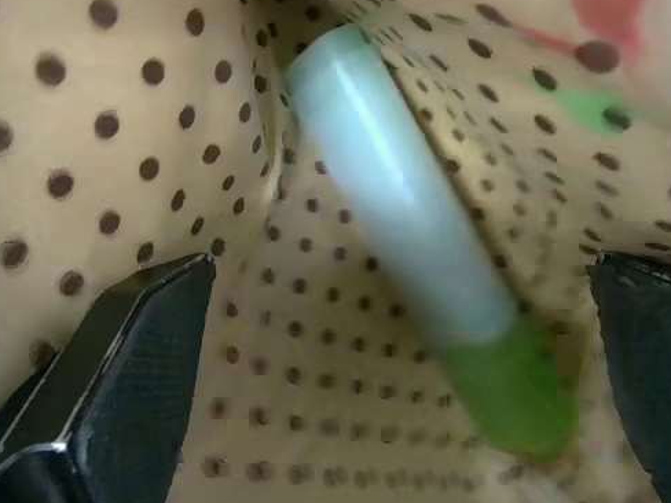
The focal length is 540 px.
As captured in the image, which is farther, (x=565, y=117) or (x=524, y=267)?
(x=524, y=267)

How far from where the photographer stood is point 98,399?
63 mm

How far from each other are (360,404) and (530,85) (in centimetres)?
9.0

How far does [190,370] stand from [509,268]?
0.265 feet

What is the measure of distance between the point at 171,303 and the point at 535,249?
8.4 cm

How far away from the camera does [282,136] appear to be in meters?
0.126

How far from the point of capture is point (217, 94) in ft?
0.315

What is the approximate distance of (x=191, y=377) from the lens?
0.285 feet

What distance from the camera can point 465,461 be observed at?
0.141 metres

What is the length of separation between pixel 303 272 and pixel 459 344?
4.1 centimetres

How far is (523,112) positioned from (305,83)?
5.6 cm

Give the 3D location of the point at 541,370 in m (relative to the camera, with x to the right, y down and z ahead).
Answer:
(0.048, 0.028, 0.128)

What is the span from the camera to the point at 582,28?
0.058 metres

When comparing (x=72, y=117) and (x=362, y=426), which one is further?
(x=362, y=426)

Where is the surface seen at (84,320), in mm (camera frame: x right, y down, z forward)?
(-35, 10, 77)

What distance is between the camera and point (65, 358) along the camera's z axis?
69 mm

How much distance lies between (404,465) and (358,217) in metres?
0.063

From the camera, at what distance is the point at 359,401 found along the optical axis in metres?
0.138

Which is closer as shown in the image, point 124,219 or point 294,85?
point 124,219

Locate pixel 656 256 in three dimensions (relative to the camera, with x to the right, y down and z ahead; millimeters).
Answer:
(55, 1, 90)

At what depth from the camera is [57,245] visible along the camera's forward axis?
7.8 centimetres
